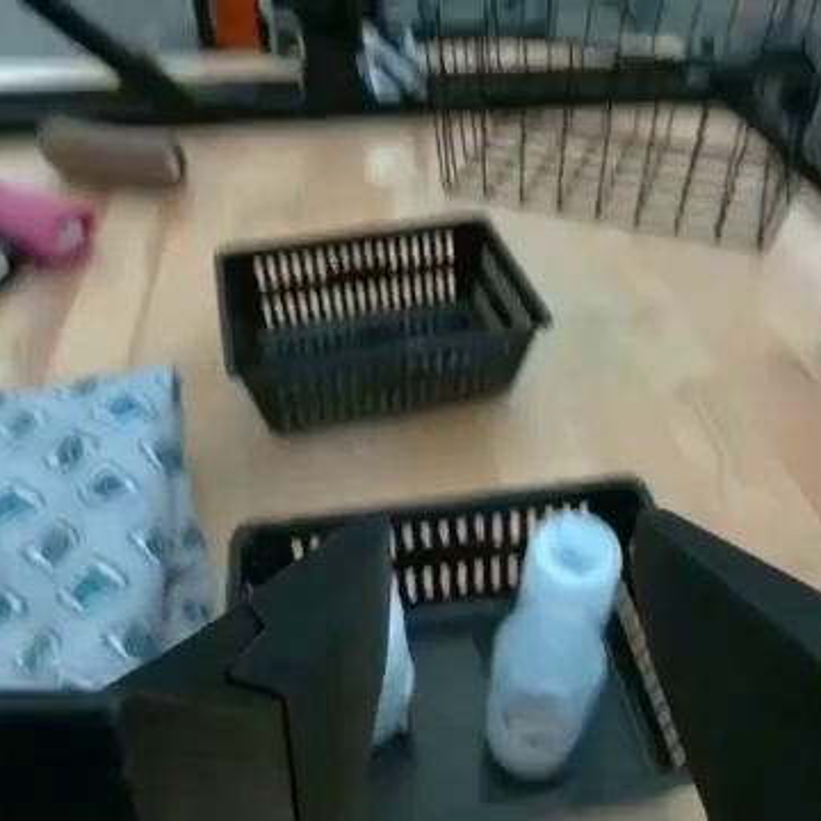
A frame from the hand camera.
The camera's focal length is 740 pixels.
The brown roll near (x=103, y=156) should sit in the middle of the final image. Trimming is not allowed, only adding canvas: which side, left or right?
Answer: Left.
If the hand sits mid-frame, which side of it, right or left, has more room to spare because of the brown roll?
Answer: Right.
